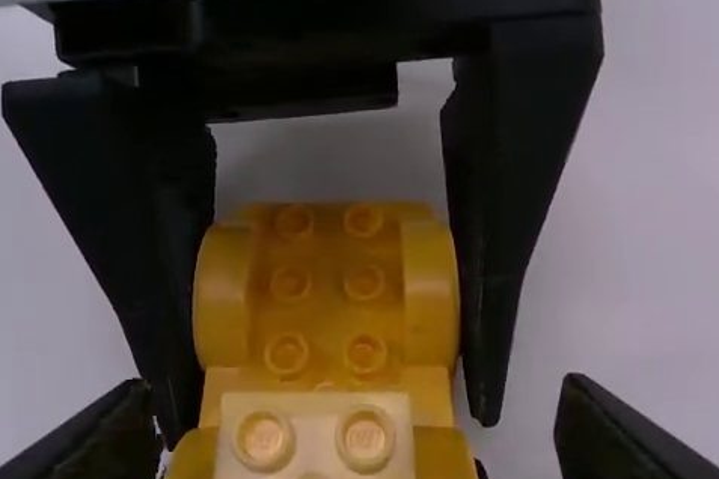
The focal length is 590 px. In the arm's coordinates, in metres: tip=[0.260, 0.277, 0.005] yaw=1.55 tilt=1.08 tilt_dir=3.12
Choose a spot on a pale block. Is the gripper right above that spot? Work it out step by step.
Pale block: pixel (315, 455)
Going straight down, the gripper lands at: (356, 419)
Error right in the image ≈ -0.007 m
Error up in the image ≈ -0.005 m
Image right, in the arm's axes = (cos(yaw), sin(yaw)) = (cos(1.55), sin(1.55)) = (0.021, 1.000)
Image up, in the arm's axes = (-sin(yaw), cos(yaw)) = (-1.000, 0.021)
Move = error right × image right + error up × image up = -0.007 × (0.021, 1.000) + (-0.005) × (-1.000, 0.021) = (0.005, -0.007) m
Goal = tip + move = (0.260, 0.277) + (0.005, -0.007) = (0.265, 0.270) m
Length of the move = √(0.005² + (-0.007)²) = 0.009 m
Lined up (within 0.02 m)? 0.009 < 0.02, so yes
